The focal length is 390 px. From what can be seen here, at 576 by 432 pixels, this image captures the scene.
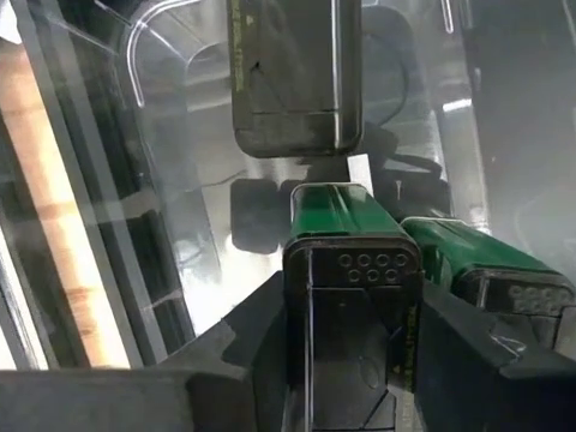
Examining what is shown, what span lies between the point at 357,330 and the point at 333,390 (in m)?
0.015

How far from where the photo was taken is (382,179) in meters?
0.178

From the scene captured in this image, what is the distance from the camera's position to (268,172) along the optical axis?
0.183 metres

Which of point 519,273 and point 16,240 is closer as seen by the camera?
point 519,273

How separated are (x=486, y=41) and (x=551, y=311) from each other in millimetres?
124

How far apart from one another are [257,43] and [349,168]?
9.5 centimetres

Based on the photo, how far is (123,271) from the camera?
0.182 m

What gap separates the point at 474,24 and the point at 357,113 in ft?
0.360

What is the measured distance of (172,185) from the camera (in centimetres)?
18.9

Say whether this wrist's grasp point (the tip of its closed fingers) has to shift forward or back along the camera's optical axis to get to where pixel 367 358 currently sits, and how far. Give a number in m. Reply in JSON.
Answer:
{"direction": "back", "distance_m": 0.023}

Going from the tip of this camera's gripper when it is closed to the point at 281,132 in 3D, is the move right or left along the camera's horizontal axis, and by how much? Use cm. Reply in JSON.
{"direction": "left", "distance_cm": 1.8}

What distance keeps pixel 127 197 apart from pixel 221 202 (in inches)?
1.64

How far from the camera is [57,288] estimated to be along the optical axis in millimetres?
204

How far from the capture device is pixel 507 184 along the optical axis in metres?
0.173

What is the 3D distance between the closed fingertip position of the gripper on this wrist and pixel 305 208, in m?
0.026

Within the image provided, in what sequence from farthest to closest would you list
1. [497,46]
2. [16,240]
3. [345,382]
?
[16,240], [497,46], [345,382]

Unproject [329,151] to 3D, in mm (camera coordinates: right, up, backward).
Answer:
(10, 16, -95)

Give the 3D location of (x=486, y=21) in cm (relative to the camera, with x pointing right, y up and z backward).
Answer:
(8.6, 8.5, -16.3)

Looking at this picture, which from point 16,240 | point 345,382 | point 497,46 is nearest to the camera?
point 345,382

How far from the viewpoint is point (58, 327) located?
7.94 inches

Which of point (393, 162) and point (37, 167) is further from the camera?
point (37, 167)

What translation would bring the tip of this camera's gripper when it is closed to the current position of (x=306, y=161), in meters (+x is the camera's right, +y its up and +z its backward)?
(-0.008, 0.045, -0.072)

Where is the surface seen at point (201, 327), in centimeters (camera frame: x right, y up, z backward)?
(-4.4, -5.7, -20.1)

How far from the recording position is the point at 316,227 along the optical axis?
9.2 centimetres

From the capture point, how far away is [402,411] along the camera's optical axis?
8.7 cm

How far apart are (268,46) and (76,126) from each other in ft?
0.388
